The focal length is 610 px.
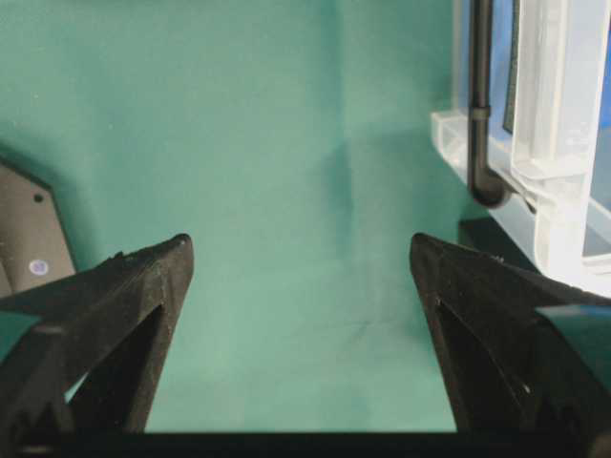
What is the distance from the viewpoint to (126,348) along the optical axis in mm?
138

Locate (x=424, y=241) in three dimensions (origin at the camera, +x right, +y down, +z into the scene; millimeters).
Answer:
(32, 4, 150)

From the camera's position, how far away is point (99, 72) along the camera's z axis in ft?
1.14

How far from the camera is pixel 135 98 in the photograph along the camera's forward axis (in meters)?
0.36

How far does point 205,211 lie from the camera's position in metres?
0.39

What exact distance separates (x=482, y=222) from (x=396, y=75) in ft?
0.40

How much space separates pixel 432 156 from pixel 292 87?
0.341 feet

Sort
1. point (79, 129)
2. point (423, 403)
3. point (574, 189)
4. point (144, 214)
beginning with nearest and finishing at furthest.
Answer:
1. point (574, 189)
2. point (79, 129)
3. point (144, 214)
4. point (423, 403)

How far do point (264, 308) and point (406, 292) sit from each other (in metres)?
0.10

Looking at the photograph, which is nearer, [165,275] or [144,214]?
[165,275]

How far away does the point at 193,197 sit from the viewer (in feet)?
1.27

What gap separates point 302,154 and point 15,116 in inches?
6.74

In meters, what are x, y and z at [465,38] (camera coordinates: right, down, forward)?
(0.103, -0.112, 0.366)

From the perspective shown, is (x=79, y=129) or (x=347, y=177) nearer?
(x=79, y=129)

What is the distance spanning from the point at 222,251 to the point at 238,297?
3.8cm

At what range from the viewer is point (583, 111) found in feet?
0.70

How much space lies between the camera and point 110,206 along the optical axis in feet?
1.26

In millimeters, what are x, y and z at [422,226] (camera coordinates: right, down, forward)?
(88, 2, 419)

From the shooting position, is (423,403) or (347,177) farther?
(423,403)

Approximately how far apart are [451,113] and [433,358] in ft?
0.65

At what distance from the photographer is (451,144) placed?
1.199 feet

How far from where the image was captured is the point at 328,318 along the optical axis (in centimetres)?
44.3

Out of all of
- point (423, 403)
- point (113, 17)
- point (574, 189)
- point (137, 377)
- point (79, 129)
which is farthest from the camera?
point (423, 403)
